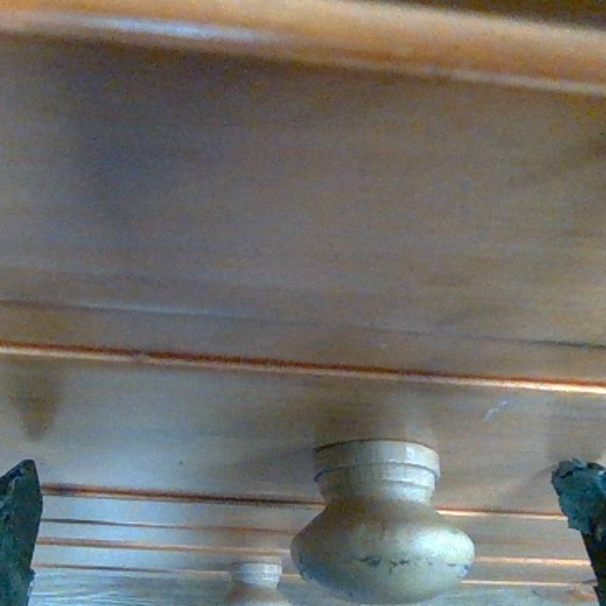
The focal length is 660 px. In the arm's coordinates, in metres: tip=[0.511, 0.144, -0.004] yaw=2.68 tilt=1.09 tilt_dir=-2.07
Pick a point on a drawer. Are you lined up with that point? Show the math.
Drawer: at (129, 400)
Where the gripper would land if lowered straight down: (296, 474)
Offset right in the image ≈ -0.024 m
Offset up in the image ≈ 0.000 m
Image right, in the arm's axes = (cos(yaw), sin(yaw)) = (cos(2.68), sin(2.68)) = (-0.895, 0.445)
Image up, in the arm's axes = (-sin(yaw), cos(yaw)) = (-0.445, -0.895)
Move = offset right × image right + offset up × image up = -0.024 × (-0.895, 0.445) + 0.000 × (-0.445, -0.895) = (0.021, -0.011) m
Target = tip + move = (0.511, 0.144) + (0.021, -0.011) = (0.532, 0.133) m
Distance to move = √(0.021² + (-0.011)²) = 0.024 m
Lined up (within 0.02 m)? 0.024 ≥ 0.02, so no
